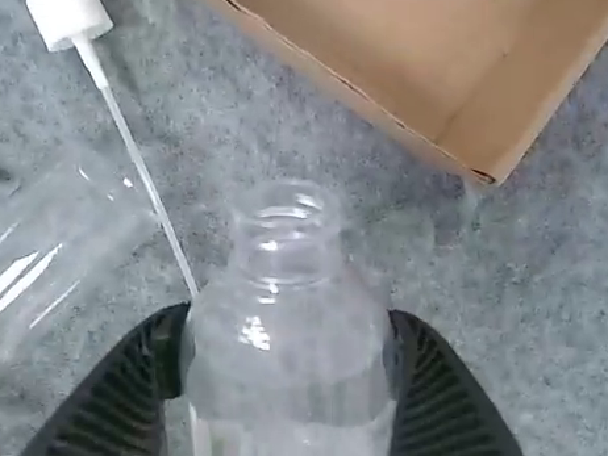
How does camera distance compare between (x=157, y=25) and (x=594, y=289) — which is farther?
(x=594, y=289)

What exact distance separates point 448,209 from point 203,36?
0.387ft

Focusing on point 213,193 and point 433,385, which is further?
point 213,193

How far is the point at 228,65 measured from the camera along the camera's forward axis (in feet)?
0.73

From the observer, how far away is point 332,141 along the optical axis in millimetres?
233

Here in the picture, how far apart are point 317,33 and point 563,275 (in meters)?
0.15

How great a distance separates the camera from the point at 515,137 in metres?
0.18

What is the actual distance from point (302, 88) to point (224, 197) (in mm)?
52

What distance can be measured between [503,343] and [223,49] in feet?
0.56

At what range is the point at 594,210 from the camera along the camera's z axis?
0.25 metres

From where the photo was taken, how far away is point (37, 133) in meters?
0.22

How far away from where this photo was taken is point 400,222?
0.800ft

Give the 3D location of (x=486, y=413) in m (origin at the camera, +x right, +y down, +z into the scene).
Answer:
(0.030, 0.031, 0.097)

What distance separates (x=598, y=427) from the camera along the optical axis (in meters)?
0.28

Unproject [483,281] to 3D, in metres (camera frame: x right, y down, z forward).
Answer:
(0.077, 0.023, 0.254)

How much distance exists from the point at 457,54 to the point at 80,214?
159mm

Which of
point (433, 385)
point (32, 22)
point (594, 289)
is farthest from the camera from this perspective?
point (594, 289)

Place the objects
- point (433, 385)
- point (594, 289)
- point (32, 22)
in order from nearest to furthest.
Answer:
point (433, 385), point (32, 22), point (594, 289)

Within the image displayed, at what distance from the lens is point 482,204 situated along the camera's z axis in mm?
247

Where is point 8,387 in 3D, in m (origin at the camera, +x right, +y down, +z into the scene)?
(-0.117, 0.063, 0.237)

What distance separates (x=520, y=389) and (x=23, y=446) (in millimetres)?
214

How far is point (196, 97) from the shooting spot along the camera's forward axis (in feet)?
0.73

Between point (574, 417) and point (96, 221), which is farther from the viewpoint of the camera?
point (574, 417)
